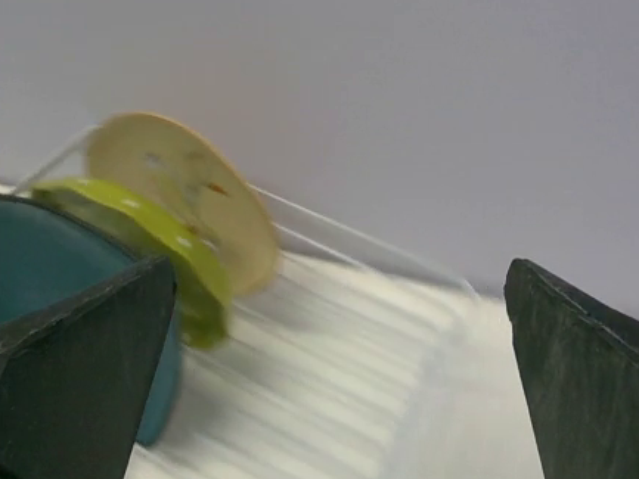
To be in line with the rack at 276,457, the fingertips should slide six centimetres left.
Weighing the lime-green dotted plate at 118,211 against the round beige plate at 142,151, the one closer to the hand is the lime-green dotted plate.
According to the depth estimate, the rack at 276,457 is forty-eight centimetres from the camera.
